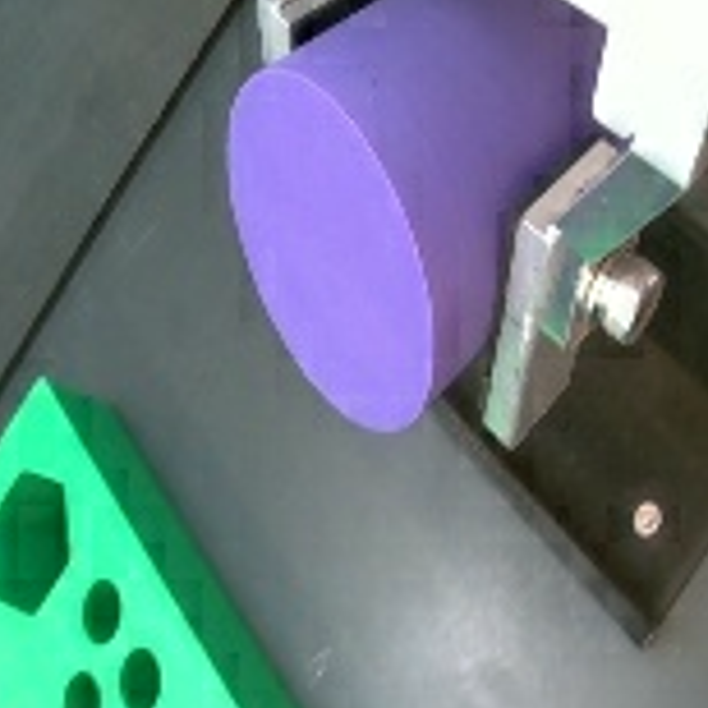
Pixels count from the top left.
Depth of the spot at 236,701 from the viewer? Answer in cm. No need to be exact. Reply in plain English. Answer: I'd say 29 centimetres.
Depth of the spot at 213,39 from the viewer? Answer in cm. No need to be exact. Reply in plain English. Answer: I'd say 43 centimetres.
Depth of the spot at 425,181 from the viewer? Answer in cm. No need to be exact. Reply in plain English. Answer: I'd say 11 centimetres.
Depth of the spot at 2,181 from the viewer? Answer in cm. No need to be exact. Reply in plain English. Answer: I'd say 40 centimetres.
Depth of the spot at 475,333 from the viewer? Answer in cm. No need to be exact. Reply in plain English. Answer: I'd say 12 centimetres.
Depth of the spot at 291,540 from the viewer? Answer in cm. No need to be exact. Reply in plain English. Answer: I'd say 34 centimetres.
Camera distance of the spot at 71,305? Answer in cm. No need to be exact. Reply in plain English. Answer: Looks like 42 centimetres.
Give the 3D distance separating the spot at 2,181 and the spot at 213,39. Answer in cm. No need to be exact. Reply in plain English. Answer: About 13 centimetres apart.
